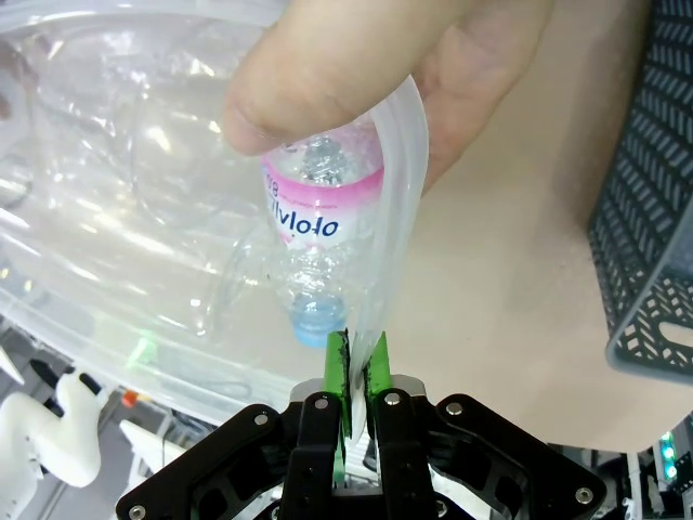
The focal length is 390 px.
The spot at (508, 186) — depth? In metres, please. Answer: 0.279
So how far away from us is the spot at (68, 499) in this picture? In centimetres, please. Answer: 202.6
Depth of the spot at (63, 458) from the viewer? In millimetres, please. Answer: 542
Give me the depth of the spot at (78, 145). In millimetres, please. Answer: 255
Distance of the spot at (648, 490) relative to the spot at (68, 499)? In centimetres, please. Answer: 377.9
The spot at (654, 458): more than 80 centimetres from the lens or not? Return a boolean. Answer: true
